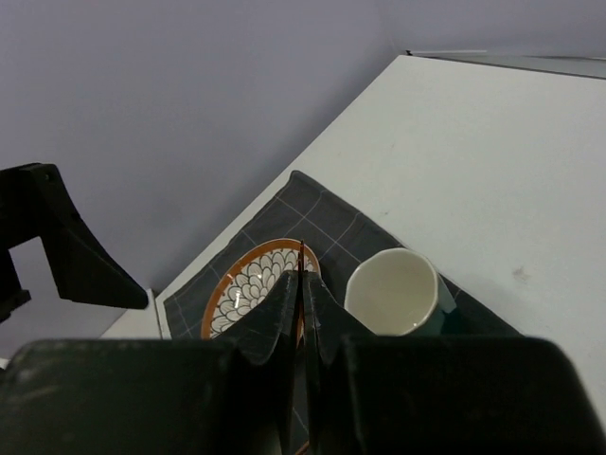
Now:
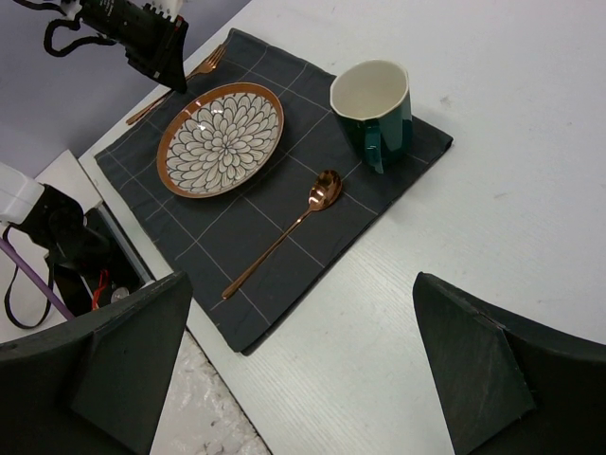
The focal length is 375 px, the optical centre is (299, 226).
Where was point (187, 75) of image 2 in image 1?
[250, 219]
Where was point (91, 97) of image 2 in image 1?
[169, 242]
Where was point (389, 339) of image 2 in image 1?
out of view
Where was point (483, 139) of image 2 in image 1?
[575, 343]
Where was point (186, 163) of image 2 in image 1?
[230, 323]
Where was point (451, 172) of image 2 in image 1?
hidden
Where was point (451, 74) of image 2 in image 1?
[527, 235]
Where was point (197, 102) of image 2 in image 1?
[247, 257]
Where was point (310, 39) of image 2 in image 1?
[365, 182]
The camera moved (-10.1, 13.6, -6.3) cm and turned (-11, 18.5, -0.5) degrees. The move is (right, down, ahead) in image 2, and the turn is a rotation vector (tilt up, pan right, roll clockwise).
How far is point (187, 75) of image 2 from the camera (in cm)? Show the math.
Match in image 1: (250, 219)
Lens distortion: small
With the camera's turn undone = (250, 219) rotated by (11, -18.5, 0.5) degrees = (114, 139)
Shift in x = 114 - 187 = -73 px
Pixels from centre = 114 - 299 = -185 px
Depth = (focal length · move right - pixels from centre · move ahead) / shift = (375 · (-10.1) - (-185) · (-6.3)) / (-73) = (-3787.5 - 1165.5) / (-73) = -4953 / (-73) = 67.8 cm
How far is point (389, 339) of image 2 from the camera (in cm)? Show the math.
Match in image 1: out of view, so can't triangulate
Estimated depth ≈ 37.7 cm
